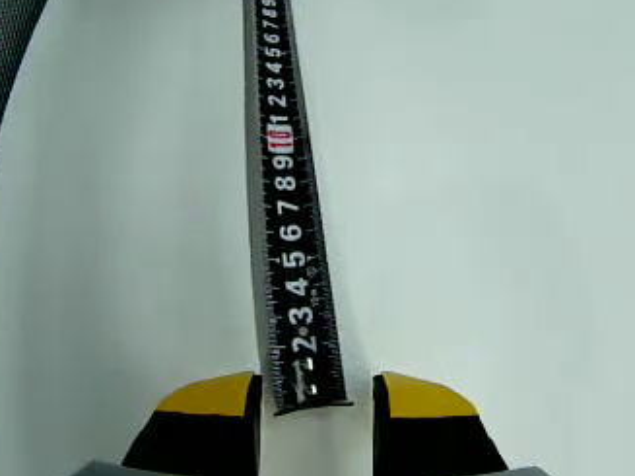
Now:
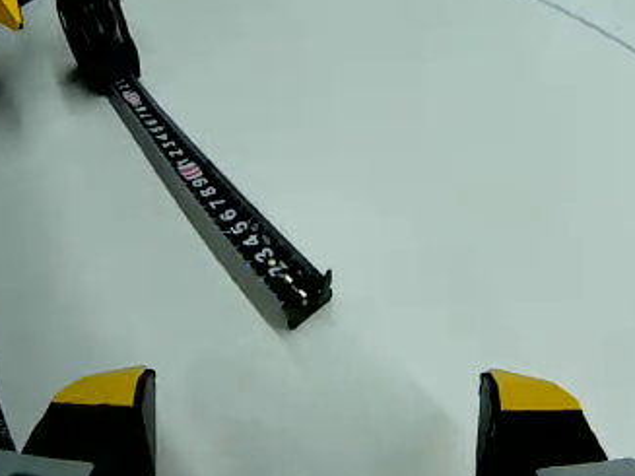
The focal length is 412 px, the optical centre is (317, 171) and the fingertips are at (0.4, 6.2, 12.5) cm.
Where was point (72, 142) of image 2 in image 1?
[182, 13]
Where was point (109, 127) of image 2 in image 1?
[228, 14]
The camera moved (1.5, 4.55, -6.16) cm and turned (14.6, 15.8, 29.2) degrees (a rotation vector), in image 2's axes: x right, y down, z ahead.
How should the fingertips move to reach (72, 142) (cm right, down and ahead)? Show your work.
Match in image 1: (182, 13)
Lens distortion: noticeable, but triangulation still works here
With the camera's turn undone = (182, 13) rotated by (-14.6, -15.8, -29.2) degrees = (10, 230)
Shift in y = 230 - 142 = 88 px
Pixels from centre = 230 - 171 = 59 px
Depth = (focal length * move down - pixels from centre * move ahead) / shift = (412 * 4.55 - 59 * (-6.16)) / 88 = (1874.6 - (-363.44)) / 88 = 2238.04 / 88 = 25.4 cm
Right of the camera: about -17.3 cm
Down from the camera: about -2.0 cm
Offset = (right, down, depth) - fingertips = (-17.3, -2.0, 25.4) - (0.4, 6.2, 12.5) = (-17.7, -8.2, 12.9) cm
Would closing now pinch that exact spot? no
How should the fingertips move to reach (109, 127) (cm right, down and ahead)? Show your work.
Match in image 1: (228, 14)
Lens distortion: noticeable, but triangulation still works here
With the camera's turn undone = (228, 14) rotated by (-14.6, -15.8, -29.2) degrees = (64, 207)
Shift in y = 207 - 127 = 80 px
Pixels from centre = 207 - 171 = 36 px
Depth = (focal length * move down - pixels from centre * move ahead) / shift = (412 * 4.55 - 36 * (-6.16)) / 80 = (1874.6 - (-221.76)) / 80 = 2096.36 / 80 = 26.2 cm
Right of the camera: about -14.6 cm
Down from the camera: about -3.1 cm
Offset = (right, down, depth) - fingertips = (-14.6, -3.1, 26.2) - (0.4, 6.2, 12.5) = (-15.0, -9.3, 13.7) cm
Would closing now pinch that exact spot? no
